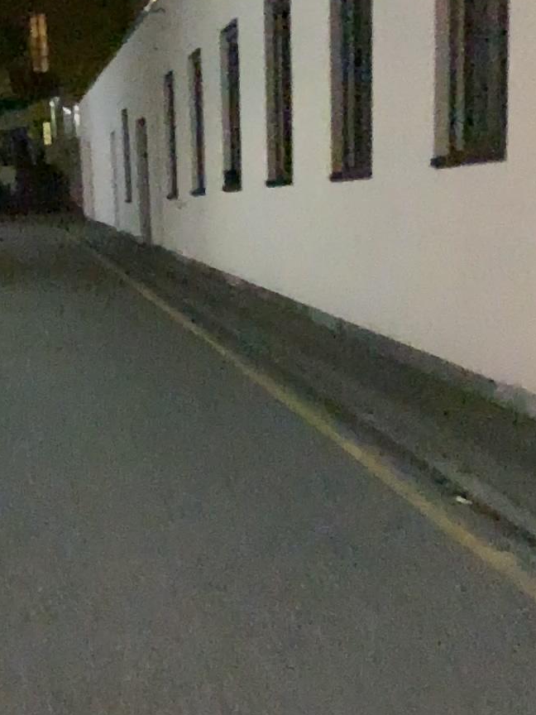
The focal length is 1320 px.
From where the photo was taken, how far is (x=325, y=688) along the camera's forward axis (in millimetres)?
3556

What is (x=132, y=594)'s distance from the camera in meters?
4.30

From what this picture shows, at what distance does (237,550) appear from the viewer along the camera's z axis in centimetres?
478

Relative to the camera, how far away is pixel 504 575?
4.56 metres
